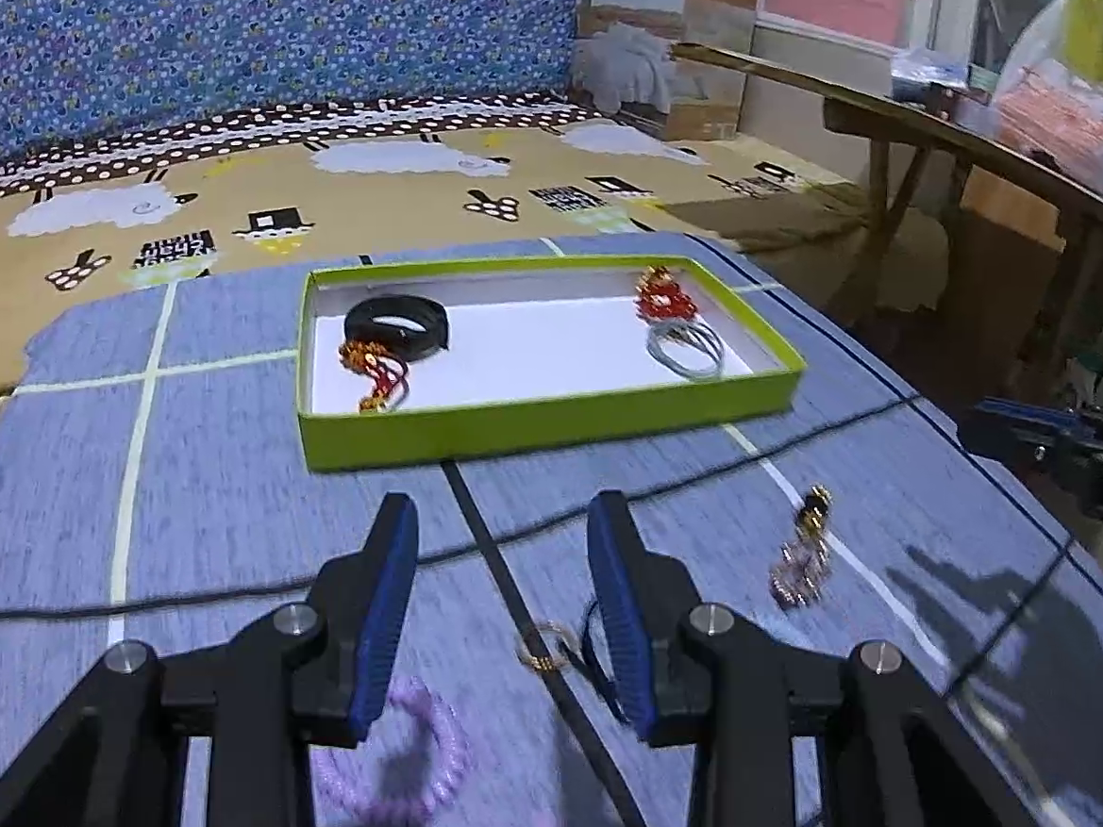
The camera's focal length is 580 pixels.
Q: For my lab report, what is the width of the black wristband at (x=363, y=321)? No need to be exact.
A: 6 centimetres
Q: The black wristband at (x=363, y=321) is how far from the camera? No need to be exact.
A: 34 centimetres
